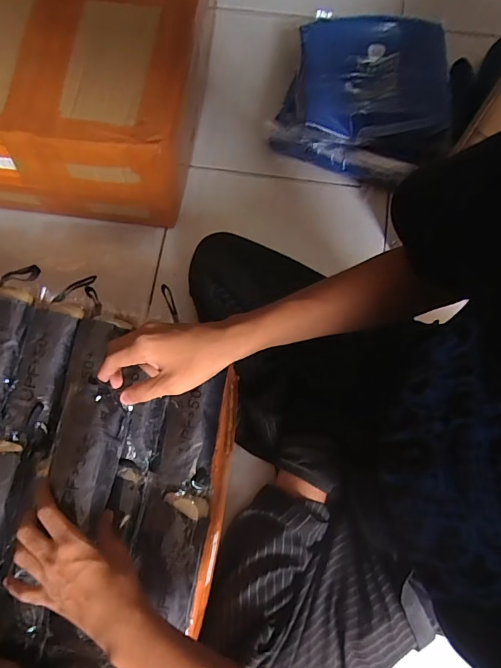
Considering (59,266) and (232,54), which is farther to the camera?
(232,54)

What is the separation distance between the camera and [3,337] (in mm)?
459

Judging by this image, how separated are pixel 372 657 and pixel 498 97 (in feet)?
2.085

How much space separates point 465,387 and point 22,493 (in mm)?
441

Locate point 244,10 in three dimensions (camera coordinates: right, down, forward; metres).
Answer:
(-0.018, -0.663, 0.937)

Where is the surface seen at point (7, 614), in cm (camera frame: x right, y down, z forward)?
(-24.5, 28.2, 36.8)

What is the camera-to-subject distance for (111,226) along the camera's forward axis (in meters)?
0.758

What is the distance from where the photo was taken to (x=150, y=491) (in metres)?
0.424

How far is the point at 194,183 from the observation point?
78.9cm

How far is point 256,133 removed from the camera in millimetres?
879

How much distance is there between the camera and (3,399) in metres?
0.458

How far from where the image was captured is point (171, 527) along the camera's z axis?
16.07 inches

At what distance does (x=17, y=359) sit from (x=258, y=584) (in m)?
0.398

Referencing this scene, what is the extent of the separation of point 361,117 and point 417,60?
15.8cm

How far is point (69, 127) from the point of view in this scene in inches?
23.17

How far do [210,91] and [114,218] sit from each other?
1.195 ft

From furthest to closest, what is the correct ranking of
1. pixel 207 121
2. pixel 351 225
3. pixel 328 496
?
pixel 207 121 → pixel 351 225 → pixel 328 496

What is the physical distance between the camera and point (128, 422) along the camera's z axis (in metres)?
0.431

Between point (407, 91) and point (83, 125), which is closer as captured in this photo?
point (83, 125)

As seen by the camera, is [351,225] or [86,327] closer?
[86,327]

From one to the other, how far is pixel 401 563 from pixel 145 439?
31.2cm

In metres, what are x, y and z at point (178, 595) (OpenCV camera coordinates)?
(-0.073, 0.268, 0.385)

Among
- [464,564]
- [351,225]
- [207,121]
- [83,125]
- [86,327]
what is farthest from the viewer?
[207,121]
